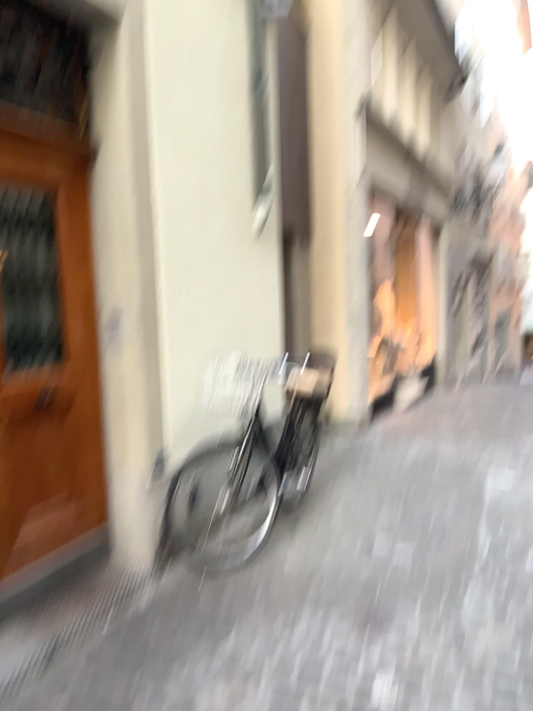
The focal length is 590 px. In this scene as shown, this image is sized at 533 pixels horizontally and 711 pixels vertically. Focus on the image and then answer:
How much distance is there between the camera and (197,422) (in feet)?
11.8

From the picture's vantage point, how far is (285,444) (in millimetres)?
4414

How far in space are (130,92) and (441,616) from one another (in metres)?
2.96

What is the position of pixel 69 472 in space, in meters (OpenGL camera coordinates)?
(-1.02, -0.61, -3.06)

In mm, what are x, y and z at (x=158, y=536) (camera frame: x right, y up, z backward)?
(-594, -992, -3227)

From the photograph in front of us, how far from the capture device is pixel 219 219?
12.7 feet

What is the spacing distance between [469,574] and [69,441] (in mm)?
2240

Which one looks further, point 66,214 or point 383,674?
point 66,214

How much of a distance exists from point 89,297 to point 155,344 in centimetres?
43

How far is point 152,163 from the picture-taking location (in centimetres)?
310

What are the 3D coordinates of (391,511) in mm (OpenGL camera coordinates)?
(855, -1088, -4102)

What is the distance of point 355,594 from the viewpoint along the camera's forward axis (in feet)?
9.90

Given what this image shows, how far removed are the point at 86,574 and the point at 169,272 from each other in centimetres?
167

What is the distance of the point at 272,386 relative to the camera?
4578 millimetres

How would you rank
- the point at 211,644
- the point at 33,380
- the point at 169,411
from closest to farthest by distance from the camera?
the point at 211,644 < the point at 33,380 < the point at 169,411

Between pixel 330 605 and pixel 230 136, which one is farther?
pixel 230 136

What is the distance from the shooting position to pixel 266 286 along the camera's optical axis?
15.1 feet

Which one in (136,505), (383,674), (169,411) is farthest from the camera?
(169,411)

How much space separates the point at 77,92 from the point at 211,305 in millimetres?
1400

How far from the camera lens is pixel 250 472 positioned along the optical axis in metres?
4.39

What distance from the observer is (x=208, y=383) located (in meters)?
3.60

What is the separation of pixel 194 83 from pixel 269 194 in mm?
1172

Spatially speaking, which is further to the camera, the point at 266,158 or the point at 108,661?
the point at 266,158
